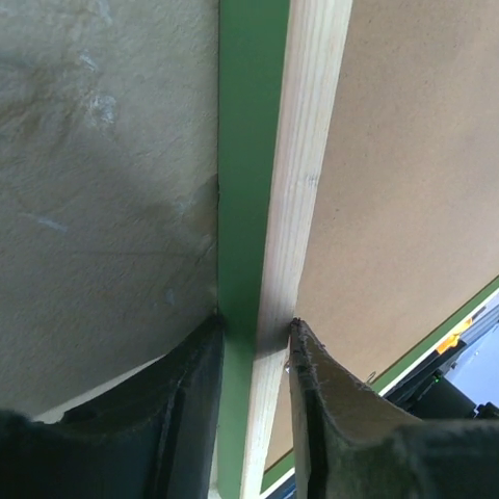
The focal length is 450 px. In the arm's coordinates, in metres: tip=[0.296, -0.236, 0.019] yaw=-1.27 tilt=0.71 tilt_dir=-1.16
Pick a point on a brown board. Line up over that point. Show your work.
Brown board: pixel (457, 139)
Where the gripper would land: (255, 327)
Offset right in the image ≈ 0.107 m
Offset up in the image ≈ 0.030 m
Image right, in the arm's axes = (cos(yaw), sin(yaw)) = (cos(-1.27), sin(-1.27)) = (0.296, -0.955)
Image up, in the arm's axes = (-sin(yaw), cos(yaw)) = (0.955, 0.296)
Move = offset right * image right + offset up * image up = 0.107 * (0.296, -0.955) + 0.030 * (0.955, 0.296) = (0.060, -0.093) m
New position = tip + move = (0.296, -0.236) + (0.060, -0.093) = (0.356, -0.329) m
Length of the move = sqrt(0.060^2 + (-0.093)^2) = 0.111 m
Lined up to begin with (within 0.02 m)? 0.111 >= 0.02, so no
